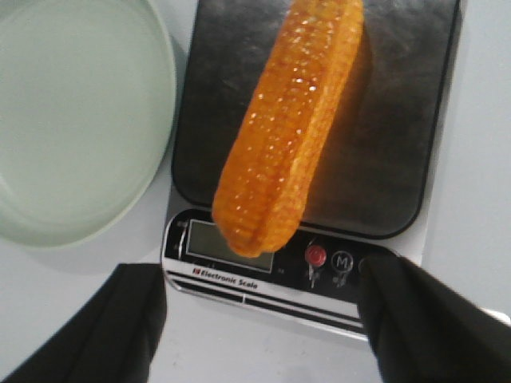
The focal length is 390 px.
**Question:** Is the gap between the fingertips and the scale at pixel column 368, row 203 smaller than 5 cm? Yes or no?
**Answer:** No

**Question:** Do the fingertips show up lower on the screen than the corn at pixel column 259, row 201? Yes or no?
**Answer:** Yes.

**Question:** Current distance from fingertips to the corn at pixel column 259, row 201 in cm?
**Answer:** 6.0 cm.

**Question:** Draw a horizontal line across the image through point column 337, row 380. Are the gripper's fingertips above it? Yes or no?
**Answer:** Yes.

